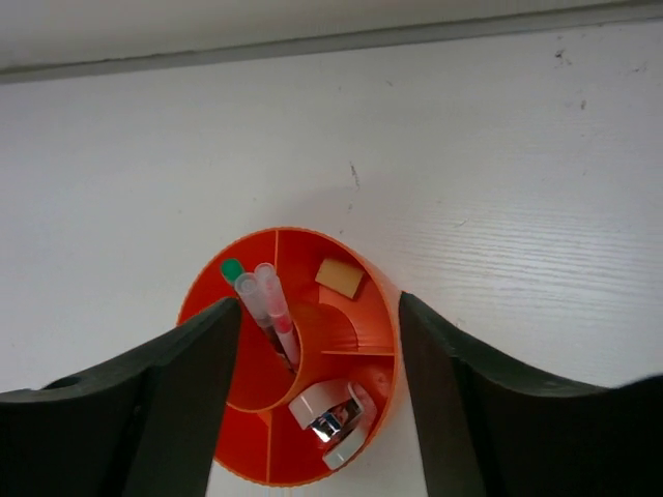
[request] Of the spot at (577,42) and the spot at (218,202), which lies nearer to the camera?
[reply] the spot at (577,42)
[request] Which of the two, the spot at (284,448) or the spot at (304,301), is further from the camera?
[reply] the spot at (304,301)
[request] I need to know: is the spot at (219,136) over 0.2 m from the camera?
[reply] yes
